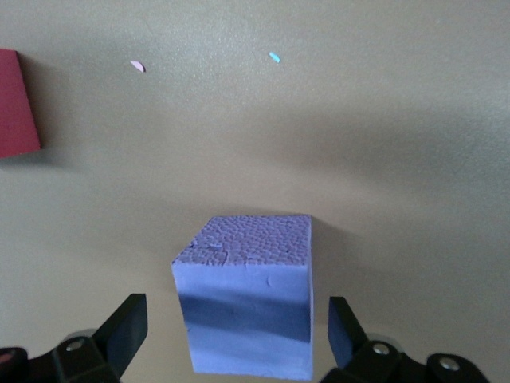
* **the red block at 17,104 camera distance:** 18.1cm
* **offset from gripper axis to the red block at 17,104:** left by 13.2cm, up by 11.4cm
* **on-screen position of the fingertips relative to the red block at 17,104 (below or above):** below
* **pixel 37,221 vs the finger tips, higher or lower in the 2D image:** higher
